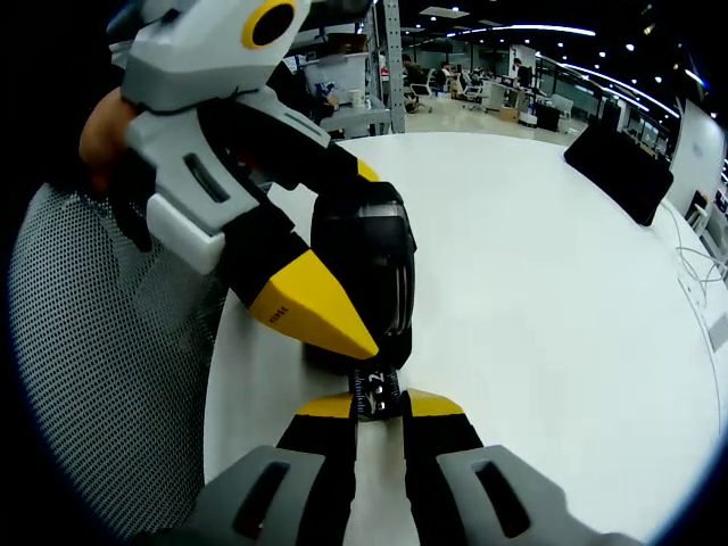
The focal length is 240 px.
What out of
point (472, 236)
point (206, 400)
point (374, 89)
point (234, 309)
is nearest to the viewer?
point (206, 400)

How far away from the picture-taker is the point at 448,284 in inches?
6.65

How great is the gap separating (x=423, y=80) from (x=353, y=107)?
3.577 m

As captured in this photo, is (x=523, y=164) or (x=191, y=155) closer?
(x=191, y=155)

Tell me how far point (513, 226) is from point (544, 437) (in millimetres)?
187

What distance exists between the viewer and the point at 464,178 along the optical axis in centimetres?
27.1

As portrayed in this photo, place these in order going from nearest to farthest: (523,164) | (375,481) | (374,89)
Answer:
1. (375,481)
2. (523,164)
3. (374,89)

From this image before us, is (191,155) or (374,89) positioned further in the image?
(374,89)

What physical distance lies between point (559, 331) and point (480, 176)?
221mm

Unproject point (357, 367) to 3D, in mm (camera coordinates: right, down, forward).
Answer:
(-8, 46, 120)

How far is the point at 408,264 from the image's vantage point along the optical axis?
9.4 cm

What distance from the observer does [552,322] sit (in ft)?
0.451

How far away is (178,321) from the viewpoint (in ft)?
0.476

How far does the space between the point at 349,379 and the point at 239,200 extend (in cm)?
9.9

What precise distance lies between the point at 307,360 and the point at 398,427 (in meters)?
0.069

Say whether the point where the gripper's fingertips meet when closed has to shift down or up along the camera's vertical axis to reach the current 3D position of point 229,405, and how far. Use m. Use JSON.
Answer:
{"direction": "down", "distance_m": 0.020}

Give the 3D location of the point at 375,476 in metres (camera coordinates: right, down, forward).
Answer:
(0.001, 0.101, 0.094)

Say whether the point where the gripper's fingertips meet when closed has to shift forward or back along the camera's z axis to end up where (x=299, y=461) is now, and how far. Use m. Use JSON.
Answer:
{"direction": "back", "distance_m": 0.074}

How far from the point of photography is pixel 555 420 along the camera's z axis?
9.5 cm

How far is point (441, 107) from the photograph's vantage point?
3.538 metres

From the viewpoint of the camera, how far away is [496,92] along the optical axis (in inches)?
123.17

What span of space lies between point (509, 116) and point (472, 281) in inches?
183.43

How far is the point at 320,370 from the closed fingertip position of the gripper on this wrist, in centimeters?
3.9

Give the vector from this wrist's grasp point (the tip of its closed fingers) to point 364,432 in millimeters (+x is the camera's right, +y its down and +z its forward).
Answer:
(-9, 20, -15)

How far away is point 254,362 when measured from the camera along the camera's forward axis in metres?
0.142

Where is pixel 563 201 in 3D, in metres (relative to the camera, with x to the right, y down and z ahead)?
(0.252, -0.103, 0.234)
